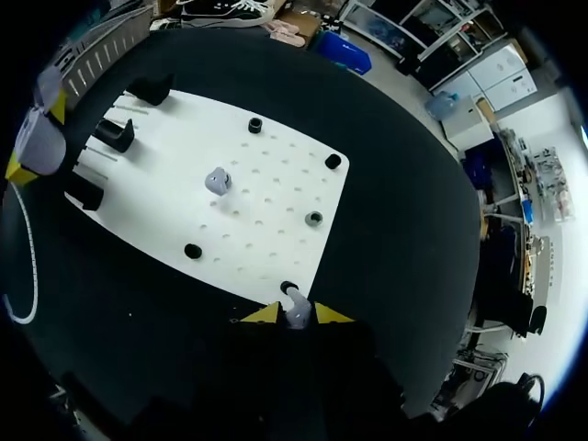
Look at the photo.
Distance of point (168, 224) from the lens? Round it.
5 in

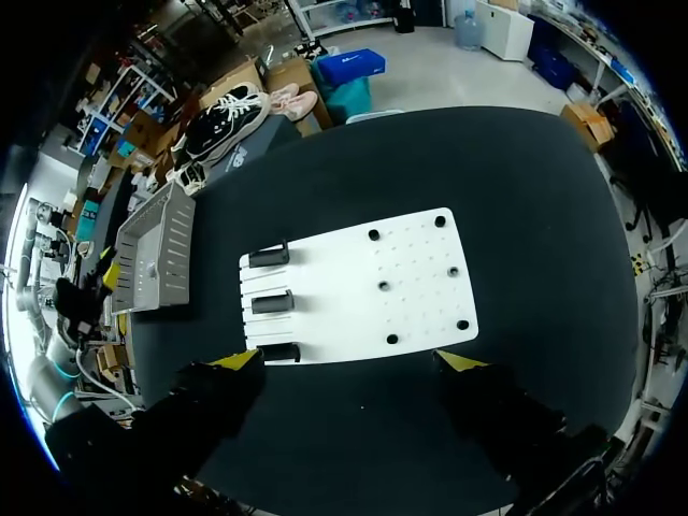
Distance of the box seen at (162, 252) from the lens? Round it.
11 in

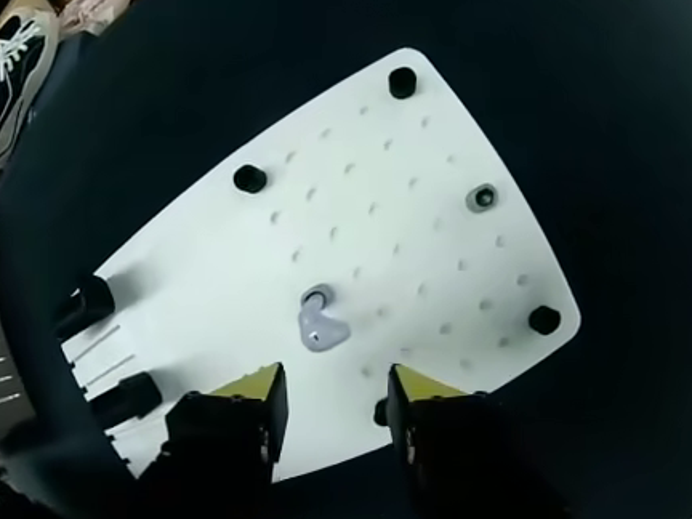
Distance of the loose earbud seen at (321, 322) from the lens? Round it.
5 in

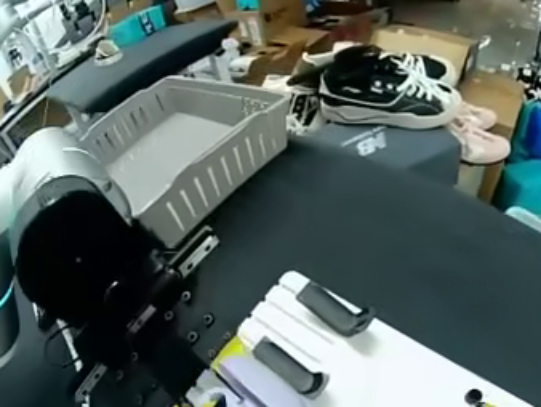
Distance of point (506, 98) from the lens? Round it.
36 in

